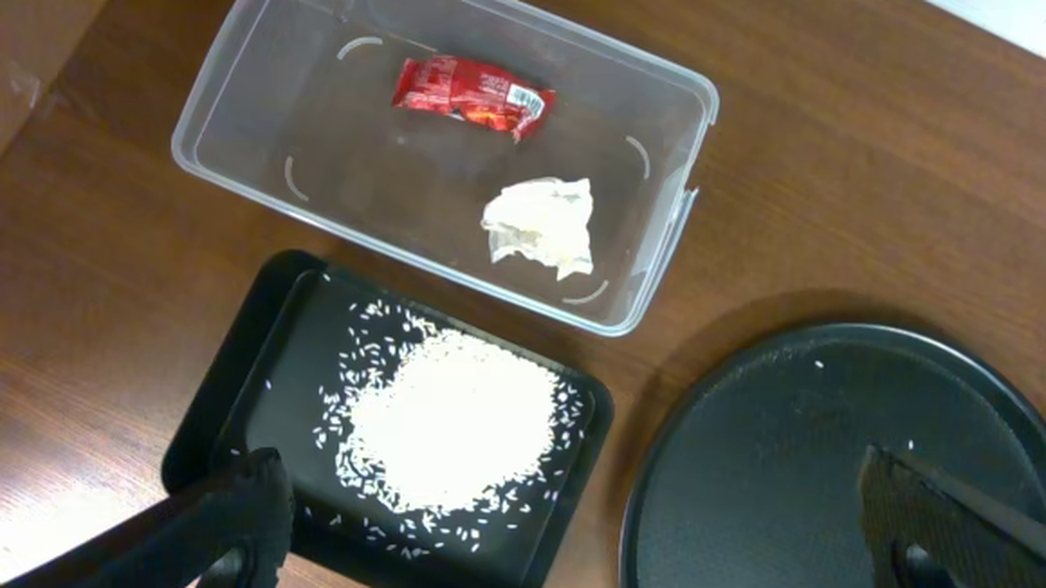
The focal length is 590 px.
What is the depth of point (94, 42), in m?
0.468
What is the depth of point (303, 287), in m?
0.447
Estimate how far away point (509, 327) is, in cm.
45.5
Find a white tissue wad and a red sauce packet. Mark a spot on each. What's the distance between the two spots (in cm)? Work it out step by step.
White tissue wad: at (540, 229), depth ≈ 43.7 cm
Red sauce packet: at (467, 92), depth ≈ 44.7 cm
Difference in the image plane ≈ 11.9 cm
Depth difference = 44.7 - 43.7 = 1.0 cm
Distance = √(difference in the image plane² + depth difference²) = √(11.9² + 1.0²) = 11.9 cm
